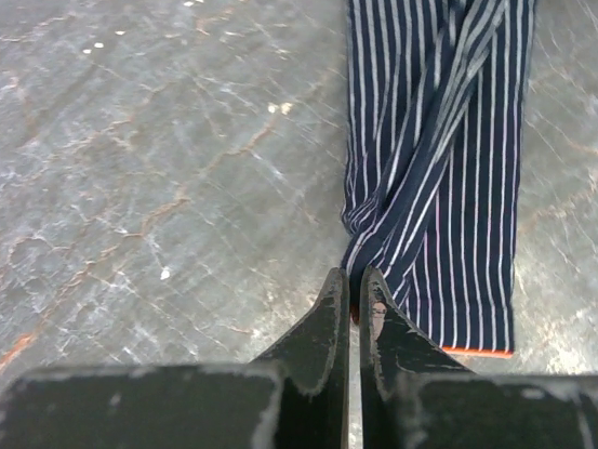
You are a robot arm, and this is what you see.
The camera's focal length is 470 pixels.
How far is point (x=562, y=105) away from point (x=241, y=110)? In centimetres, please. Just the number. 17.3
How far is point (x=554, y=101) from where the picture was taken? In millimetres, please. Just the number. 232
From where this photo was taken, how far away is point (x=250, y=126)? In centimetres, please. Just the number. 25.8
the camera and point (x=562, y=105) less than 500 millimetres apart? Yes
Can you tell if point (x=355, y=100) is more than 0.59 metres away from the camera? No
